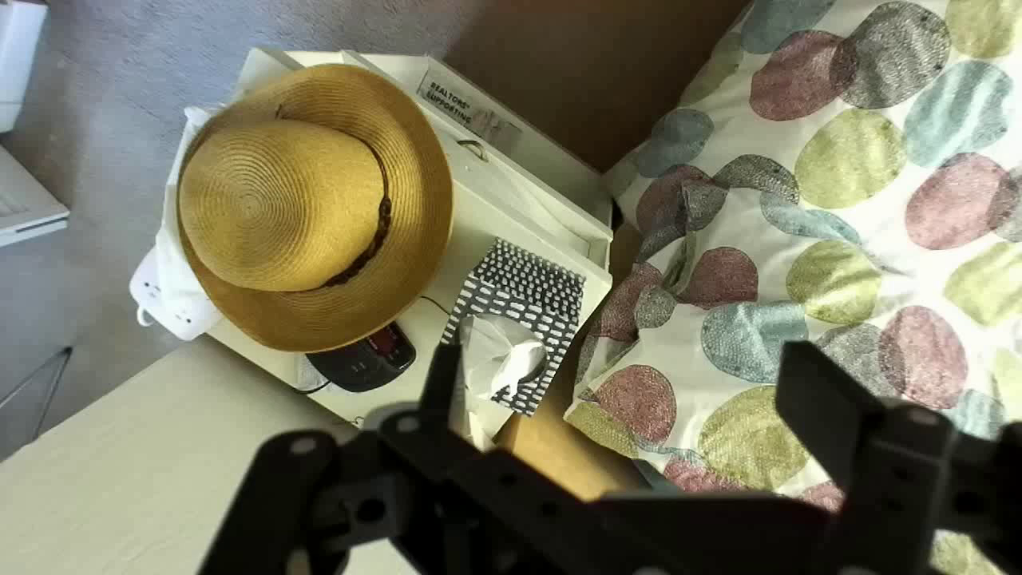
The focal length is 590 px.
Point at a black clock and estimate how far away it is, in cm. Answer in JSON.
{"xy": [371, 360], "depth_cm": 69.0}
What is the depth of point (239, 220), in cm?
53.3
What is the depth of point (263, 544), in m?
0.08
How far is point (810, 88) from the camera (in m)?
0.85
